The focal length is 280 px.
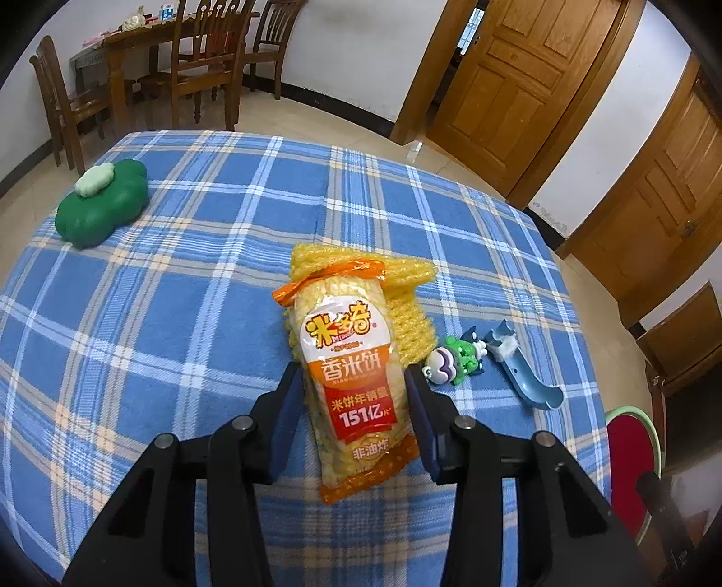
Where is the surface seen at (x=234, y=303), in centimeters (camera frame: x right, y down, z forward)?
(-6.9, 0.3, 14.5)

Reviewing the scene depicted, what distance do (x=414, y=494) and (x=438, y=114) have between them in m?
2.198

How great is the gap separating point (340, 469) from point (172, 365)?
9.6cm

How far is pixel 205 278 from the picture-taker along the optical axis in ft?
0.485

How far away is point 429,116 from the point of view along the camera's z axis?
1780 millimetres

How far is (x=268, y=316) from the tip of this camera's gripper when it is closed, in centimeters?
5.7

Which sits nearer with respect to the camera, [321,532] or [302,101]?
[321,532]

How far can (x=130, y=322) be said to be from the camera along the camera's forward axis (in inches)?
4.67

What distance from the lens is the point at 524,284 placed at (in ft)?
0.747

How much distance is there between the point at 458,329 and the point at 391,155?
1578 mm

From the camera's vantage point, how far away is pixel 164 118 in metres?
1.261

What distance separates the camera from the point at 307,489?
0.104 m

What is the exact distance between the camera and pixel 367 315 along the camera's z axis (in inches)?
4.19

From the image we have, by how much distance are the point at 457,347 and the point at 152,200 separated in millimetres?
247

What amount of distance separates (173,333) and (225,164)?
167 mm

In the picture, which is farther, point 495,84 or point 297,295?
point 495,84

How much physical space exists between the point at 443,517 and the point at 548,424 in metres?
0.106

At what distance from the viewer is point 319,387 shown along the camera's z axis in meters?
0.099

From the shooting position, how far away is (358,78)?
1.402 metres

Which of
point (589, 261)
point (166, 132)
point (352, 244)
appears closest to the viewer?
point (352, 244)

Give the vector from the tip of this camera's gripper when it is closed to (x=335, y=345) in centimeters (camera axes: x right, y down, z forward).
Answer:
(-0.8, -1.8, -2.9)

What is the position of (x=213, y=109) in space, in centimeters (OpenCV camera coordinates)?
(-101.9, -133.6, 142.0)

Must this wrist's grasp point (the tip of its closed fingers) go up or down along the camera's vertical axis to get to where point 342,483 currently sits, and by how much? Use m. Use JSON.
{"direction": "down", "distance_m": 0.042}

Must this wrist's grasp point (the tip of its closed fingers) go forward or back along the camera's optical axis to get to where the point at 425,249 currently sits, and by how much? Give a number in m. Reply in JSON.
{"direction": "forward", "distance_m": 0.082}

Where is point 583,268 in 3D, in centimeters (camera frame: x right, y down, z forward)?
(164.7, -21.9, 152.9)

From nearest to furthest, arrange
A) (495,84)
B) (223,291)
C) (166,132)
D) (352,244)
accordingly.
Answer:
(223,291) < (352,244) < (166,132) < (495,84)

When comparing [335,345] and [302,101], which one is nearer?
[335,345]
